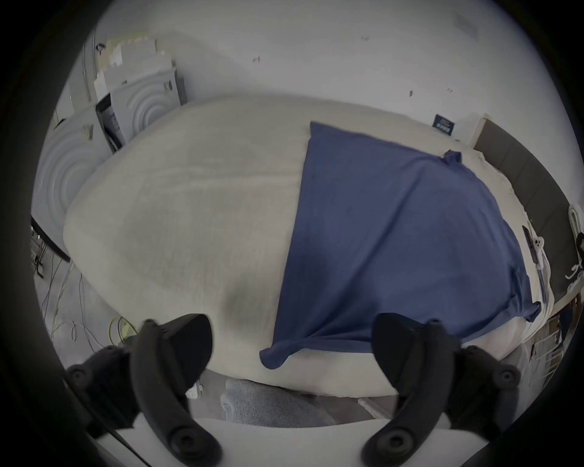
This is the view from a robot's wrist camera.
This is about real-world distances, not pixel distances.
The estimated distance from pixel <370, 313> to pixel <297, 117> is 22.0 in.
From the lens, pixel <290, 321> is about 6.0 in away.
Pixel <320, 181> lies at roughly 10.5 in from the camera.
